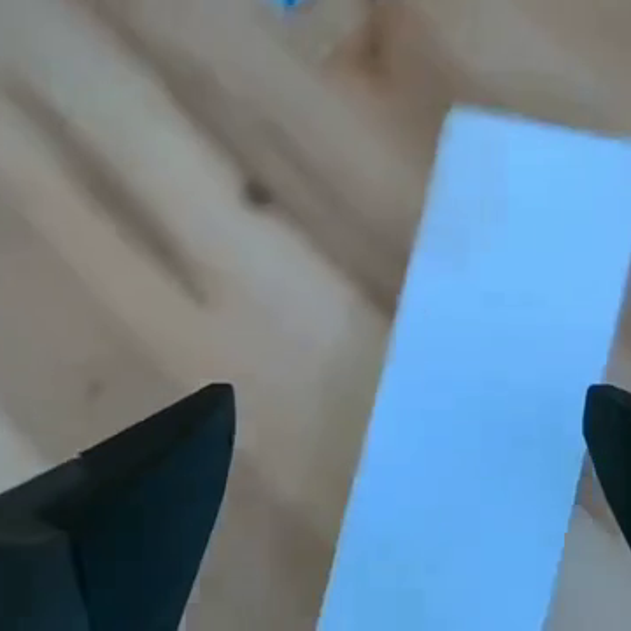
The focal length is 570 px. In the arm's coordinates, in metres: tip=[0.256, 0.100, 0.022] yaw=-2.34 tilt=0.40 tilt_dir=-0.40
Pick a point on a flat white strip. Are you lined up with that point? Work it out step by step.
Flat white strip: at (509, 353)
Going straight down, the gripper lands at: (426, 393)
Gap right in the image: about 0.021 m
Gap up in the image: about 0.010 m
Image right, in the arm's axes = (cos(yaw), sin(yaw)) = (cos(-2.34), sin(-2.34)) = (-0.696, -0.718)
Image up, in the arm's axes = (-sin(yaw), cos(yaw)) = (0.718, -0.696)
Move = gap right * image right + gap up * image up = 0.021 * (-0.696, -0.718) + 0.010 * (0.718, -0.696) = (-0.007, -0.022) m
New position = tip + move = (0.256, 0.100) + (-0.007, -0.022) = (0.249, 0.078) m
Distance to move = sqrt((-0.007)^2 + (-0.022)^2) = 0.023 m
Lined up (within 0.02 m)? 0.023 >= 0.02, so no
